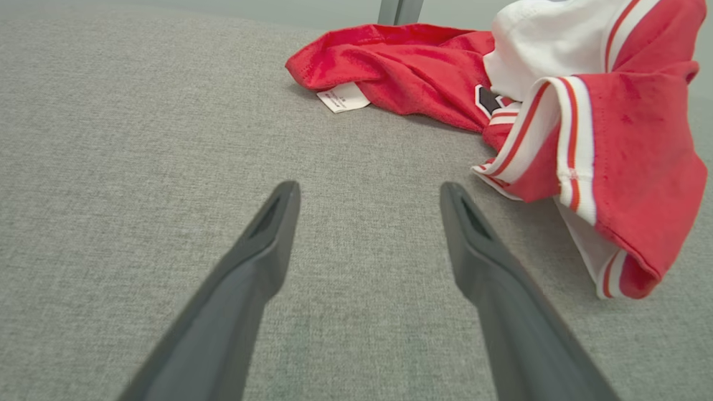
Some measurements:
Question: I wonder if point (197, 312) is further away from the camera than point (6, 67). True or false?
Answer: false

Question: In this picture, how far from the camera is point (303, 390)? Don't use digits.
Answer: fourteen centimetres

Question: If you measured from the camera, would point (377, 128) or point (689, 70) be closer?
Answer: point (689, 70)

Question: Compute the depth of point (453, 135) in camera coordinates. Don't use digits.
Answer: twenty-five centimetres

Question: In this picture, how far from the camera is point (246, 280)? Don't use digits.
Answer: seven centimetres

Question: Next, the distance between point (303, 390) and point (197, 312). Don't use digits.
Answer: nine centimetres

